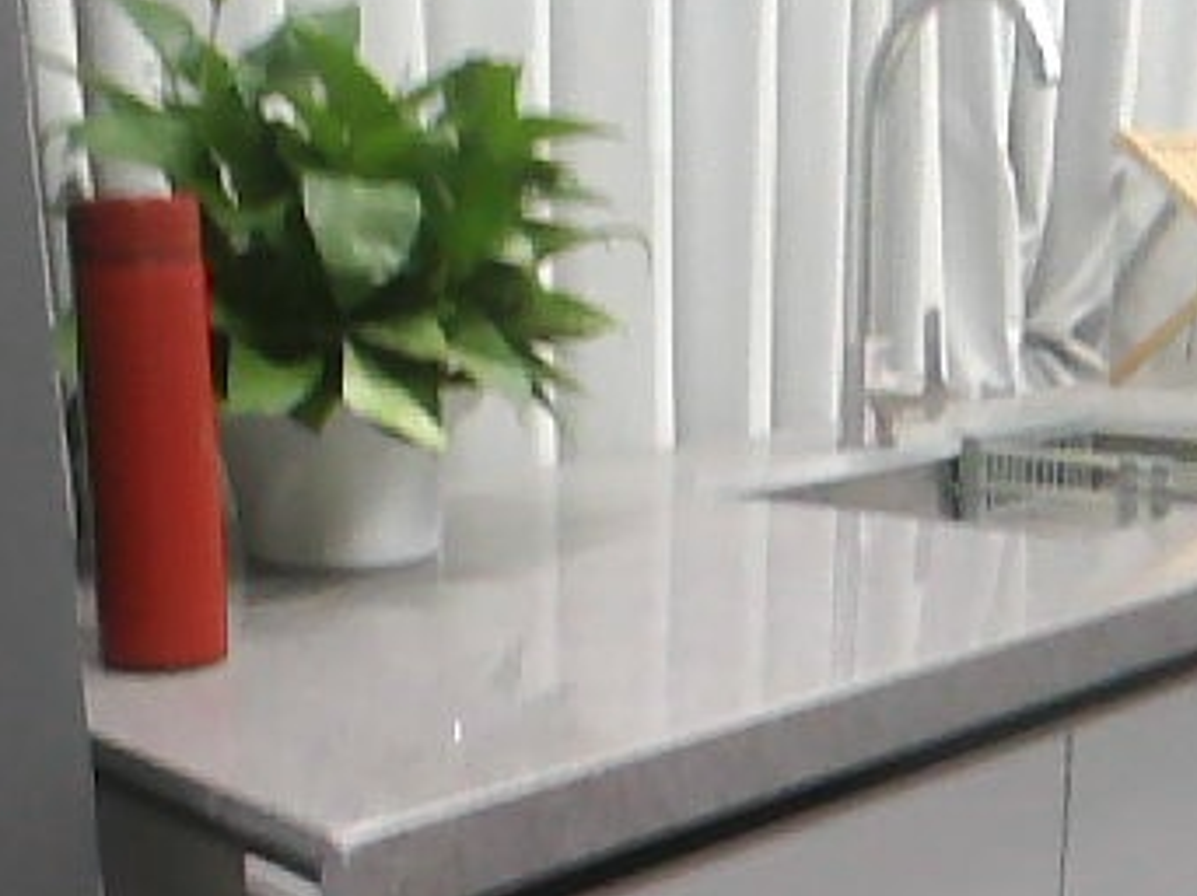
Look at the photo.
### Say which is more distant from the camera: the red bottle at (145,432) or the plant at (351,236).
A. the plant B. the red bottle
A

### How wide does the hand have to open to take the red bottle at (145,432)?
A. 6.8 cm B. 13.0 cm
A

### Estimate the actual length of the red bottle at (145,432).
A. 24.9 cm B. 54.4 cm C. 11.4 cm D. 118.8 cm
A

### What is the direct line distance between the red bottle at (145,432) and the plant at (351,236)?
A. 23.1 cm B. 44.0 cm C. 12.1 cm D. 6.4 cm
A

